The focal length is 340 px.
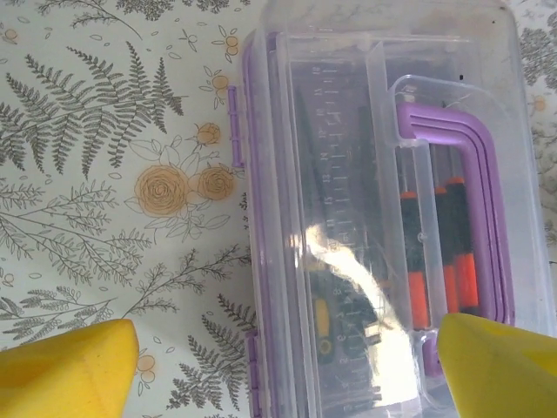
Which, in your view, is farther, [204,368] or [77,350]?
[204,368]

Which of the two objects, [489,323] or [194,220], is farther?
[194,220]

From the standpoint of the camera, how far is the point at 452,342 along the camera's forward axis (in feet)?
0.285

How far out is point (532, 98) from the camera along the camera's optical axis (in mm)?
328

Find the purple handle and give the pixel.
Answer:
(474,200)

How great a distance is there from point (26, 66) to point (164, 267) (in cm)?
18.2

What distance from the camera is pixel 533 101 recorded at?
32.8 cm

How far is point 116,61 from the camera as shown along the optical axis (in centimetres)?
26.2

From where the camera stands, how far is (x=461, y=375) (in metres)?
0.083

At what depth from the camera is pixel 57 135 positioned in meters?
0.251

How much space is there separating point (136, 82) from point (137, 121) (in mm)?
32

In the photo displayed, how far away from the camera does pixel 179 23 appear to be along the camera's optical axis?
0.273 m

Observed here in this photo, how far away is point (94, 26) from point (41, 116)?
81 millimetres

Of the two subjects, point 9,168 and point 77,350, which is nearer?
point 77,350

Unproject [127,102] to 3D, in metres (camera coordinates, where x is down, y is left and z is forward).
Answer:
(-0.083, 0.120, 0.262)

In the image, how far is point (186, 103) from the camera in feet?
0.884

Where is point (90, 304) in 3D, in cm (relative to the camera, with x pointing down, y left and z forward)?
(6.9, 14.0, 24.6)

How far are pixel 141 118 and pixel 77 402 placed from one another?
23.2 cm
